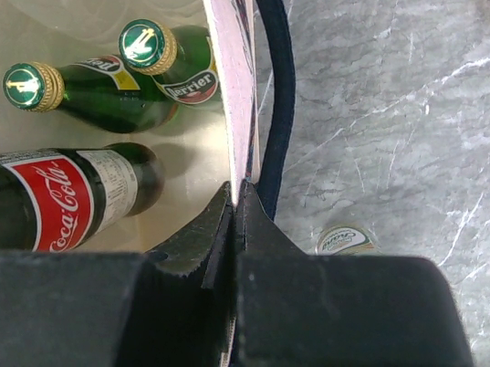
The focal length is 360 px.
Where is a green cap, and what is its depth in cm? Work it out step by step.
Location: (147, 43)
Opposite edges: (121, 34), (174, 60)
Size in pixels = sqrt((174 - 121)^2 + (60 - 34)^2) = 59 px
Real size ≈ 2.9 cm
Depth = focal length * real size / size in pixels = 360 * 2.9 / 59 = 17.7 cm
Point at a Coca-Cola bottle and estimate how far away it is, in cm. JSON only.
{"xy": [41, 200], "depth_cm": 17.0}
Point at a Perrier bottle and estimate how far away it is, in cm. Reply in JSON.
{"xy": [99, 90], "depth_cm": 24.1}
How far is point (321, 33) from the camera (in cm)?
35.2
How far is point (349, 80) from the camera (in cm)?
35.4
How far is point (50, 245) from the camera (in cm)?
17.4
